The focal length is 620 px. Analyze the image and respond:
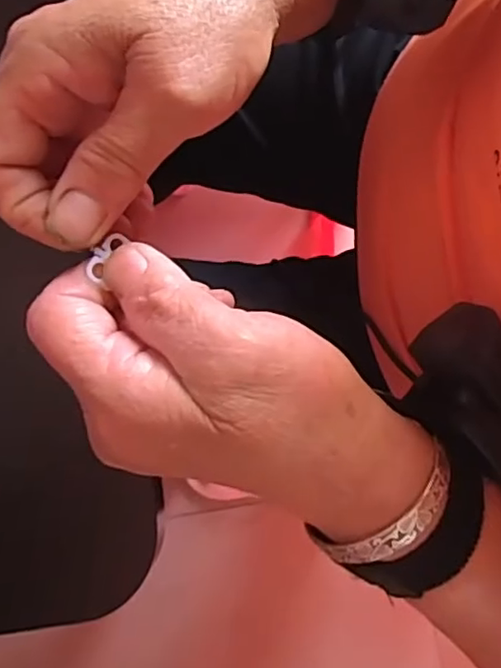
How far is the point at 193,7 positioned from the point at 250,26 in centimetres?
2.0

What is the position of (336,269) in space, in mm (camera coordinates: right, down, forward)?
(68, -52, 485)

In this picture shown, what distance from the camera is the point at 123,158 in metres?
0.186

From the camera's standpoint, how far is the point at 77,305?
19.4 cm

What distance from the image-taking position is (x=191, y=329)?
7.10 inches

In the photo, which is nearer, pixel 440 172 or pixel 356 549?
pixel 356 549

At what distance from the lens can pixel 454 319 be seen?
0.232 meters

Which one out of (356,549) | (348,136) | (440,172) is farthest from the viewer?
(348,136)

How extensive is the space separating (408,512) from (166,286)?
0.105m

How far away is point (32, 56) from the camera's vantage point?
176 millimetres

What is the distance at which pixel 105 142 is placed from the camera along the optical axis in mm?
186

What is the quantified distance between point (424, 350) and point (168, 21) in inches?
5.85

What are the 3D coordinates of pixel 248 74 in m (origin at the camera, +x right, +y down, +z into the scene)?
(-0.001, -0.085, 0.192)

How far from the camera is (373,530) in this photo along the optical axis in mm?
211

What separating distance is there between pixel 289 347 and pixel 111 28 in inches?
4.23

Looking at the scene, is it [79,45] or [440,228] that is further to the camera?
[440,228]

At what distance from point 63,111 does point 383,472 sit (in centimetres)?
15.1

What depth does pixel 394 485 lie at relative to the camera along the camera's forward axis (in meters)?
0.206

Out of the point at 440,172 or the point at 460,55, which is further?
the point at 440,172

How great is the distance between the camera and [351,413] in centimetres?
19.6

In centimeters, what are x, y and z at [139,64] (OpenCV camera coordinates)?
(-3.3, -8.0, 17.5)

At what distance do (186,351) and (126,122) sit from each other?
0.071 meters

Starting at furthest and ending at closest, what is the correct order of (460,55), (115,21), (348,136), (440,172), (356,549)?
(348,136) → (440,172) → (460,55) → (356,549) → (115,21)
